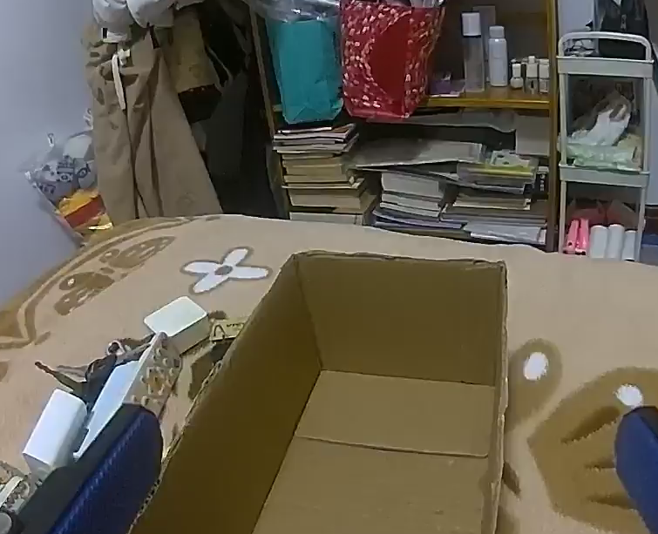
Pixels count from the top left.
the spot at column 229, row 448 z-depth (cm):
29.0
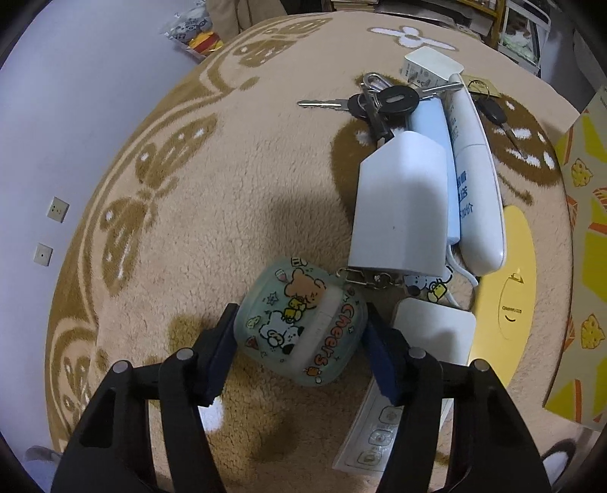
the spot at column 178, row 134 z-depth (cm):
20.6
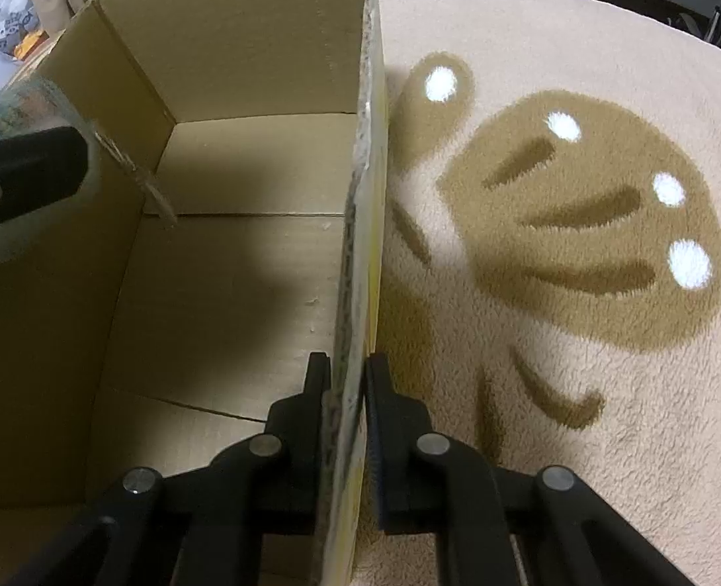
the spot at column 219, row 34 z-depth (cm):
16.6
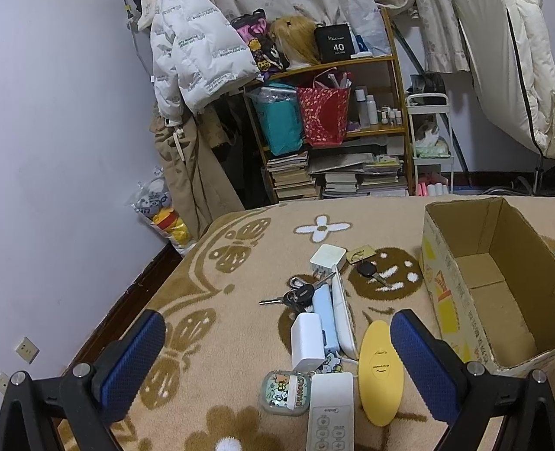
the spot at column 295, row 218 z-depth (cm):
61.3
